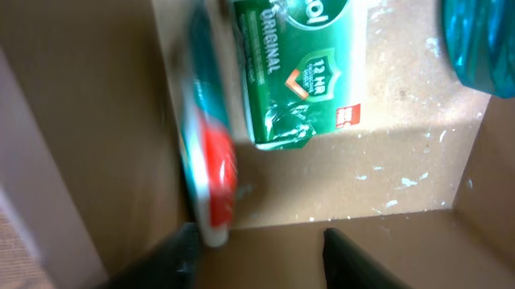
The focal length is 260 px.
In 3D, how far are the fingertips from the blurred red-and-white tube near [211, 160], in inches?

1.9 in.

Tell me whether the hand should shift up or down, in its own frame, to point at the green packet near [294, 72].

You'd move up.

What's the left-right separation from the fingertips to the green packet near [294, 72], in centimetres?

It's 1.6 cm right.

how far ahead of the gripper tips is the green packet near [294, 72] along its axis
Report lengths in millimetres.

That'd be 40 mm.

